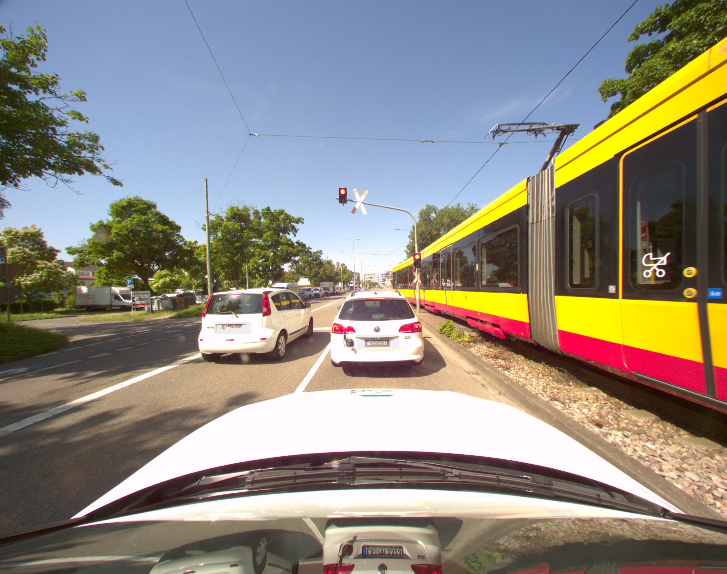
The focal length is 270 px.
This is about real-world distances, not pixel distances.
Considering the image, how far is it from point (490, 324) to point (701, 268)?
422cm

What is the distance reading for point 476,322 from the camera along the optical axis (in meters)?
7.34

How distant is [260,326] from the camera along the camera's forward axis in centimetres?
544

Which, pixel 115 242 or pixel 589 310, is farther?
pixel 115 242

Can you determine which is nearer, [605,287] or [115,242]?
[605,287]

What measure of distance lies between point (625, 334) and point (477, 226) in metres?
4.48

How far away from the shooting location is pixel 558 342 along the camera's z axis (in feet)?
13.4

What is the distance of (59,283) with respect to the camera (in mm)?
30032

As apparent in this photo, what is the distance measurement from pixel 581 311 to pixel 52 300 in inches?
2161

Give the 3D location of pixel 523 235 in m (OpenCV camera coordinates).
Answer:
(2.88, -0.91, 5.05)

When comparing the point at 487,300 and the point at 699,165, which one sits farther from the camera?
the point at 487,300

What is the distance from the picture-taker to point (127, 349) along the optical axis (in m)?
7.75

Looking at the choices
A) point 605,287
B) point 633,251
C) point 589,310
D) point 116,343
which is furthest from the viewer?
point 116,343

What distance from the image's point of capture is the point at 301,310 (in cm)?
759

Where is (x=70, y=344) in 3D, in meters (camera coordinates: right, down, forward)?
(-10.87, 2.14, 9.91)

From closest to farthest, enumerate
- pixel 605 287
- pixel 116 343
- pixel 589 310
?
1. pixel 605 287
2. pixel 589 310
3. pixel 116 343

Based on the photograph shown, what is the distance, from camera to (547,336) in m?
4.37

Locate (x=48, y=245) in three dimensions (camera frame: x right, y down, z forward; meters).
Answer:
(-35.52, -4.34, 30.16)

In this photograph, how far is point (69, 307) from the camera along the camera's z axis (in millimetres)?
38283

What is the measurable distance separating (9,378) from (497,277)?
1034cm

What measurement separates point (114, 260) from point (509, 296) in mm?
26396

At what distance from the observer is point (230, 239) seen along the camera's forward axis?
25.7 metres

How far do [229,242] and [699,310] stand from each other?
2679 centimetres
